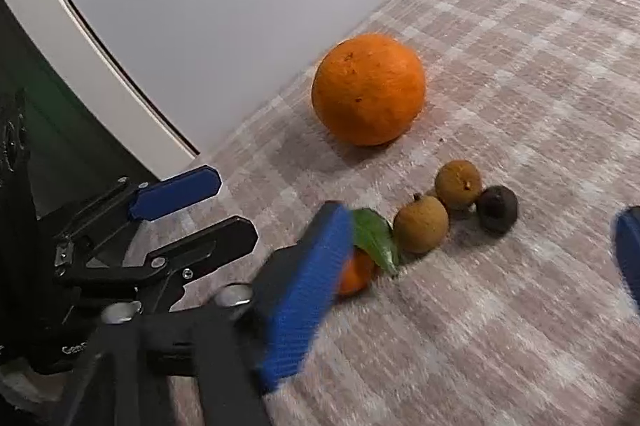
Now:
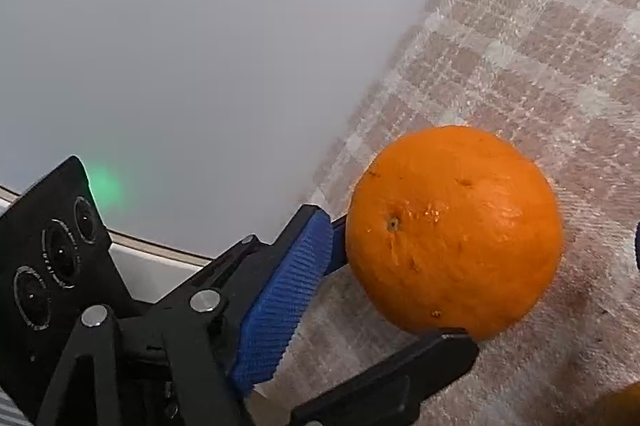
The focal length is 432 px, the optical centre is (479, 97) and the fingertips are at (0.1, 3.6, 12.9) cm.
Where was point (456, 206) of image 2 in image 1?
[380, 51]
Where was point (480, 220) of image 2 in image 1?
[389, 58]
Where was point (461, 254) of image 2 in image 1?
[377, 68]
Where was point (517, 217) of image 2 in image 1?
[405, 64]
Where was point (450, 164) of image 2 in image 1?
[380, 39]
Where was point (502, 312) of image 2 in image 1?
[389, 108]
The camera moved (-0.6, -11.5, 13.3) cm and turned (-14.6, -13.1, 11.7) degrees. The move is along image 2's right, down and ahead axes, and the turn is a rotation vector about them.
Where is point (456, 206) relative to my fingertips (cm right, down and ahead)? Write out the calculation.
Match in image 1: (380, 51)
Lens distortion: small
Without the rotation = (380, 51) rotated by (14.6, 13.1, -11.7) degrees = (459, -51)
Shift in y = -51 - 206 = -257 px
Pixels from centre = -51 - 97 = -148 px
Depth = (focal length * move down - pixels from centre * move ahead) / shift = (432 * (-11.5) - (-148) * 13.3) / (-257) = (-4968 - (-1968.4)) / (-257) = -2999.6 / (-257) = 11.7 cm
Right of the camera = (x - centre x) * depth / focal length = (456 - 479) * 11.7 / 432 = -0.6 cm
Down from the camera = (y - centre y) * depth / focal length = (206 - 97) * 11.7 / 432 = 3.0 cm
Offset = (right, down, depth) - fingertips = (-0.6, 3.0, 11.7) - (0.1, 3.6, 12.9) = (-0.7, -0.6, -1.2) cm
Between the fingers? yes
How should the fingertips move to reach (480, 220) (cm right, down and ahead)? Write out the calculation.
Match in image 1: (389, 58)
Lens distortion: small
Without the rotation = (389, 58) rotated by (14.6, 13.1, -11.7) degrees = (469, -46)
Shift in y = -46 - 220 = -266 px
Pixels from centre = -46 - 97 = -143 px
Depth = (focal length * move down - pixels from centre * move ahead) / shift = (432 * (-11.5) - (-143) * 13.3) / (-266) = (-4968 - (-1901.9)) / (-266) = -3066.1 / (-266) = 11.5 cm
Right of the camera = (x - centre x) * depth / focal length = (480 - 479) * 11.5 / 432 = 0.0 cm
Down from the camera = (y - centre y) * depth / focal length = (220 - 97) * 11.5 / 432 = 3.3 cm
Offset = (right, down, depth) - fingertips = (0.0, 3.3, 11.5) - (0.1, 3.6, 12.9) = (-0.1, -0.3, -1.4) cm
Between the fingers? yes
